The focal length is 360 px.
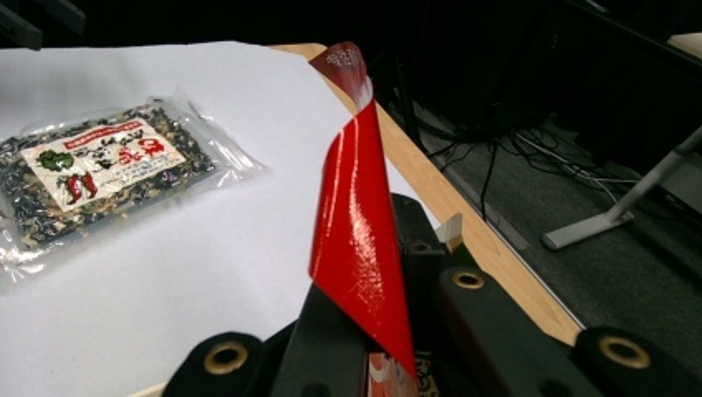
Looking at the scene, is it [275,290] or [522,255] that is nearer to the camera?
[275,290]

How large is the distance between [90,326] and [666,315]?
167.6 cm

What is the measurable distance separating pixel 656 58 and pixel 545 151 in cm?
107.3

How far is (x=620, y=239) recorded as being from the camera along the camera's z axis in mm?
1488

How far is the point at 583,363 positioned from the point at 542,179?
1.843 m

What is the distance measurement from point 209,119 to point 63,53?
25.3 centimetres

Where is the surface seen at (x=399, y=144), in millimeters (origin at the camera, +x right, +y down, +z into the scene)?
(72, -78, 525)

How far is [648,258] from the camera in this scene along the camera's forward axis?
143.7 cm

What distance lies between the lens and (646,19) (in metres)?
1.505

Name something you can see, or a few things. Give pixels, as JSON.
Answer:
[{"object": "clear bag", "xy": [91, 174]}, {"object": "red bag", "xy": [356, 224]}]

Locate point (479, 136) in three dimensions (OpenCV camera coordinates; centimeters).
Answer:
(61.4, -29.6, 171.4)

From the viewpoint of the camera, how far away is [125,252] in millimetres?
322

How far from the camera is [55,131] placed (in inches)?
15.08

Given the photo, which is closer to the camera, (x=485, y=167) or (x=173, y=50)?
(x=173, y=50)

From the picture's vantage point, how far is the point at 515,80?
145.9 cm

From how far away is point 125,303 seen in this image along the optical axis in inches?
11.41

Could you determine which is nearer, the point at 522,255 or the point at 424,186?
the point at 424,186

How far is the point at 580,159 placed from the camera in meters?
1.844
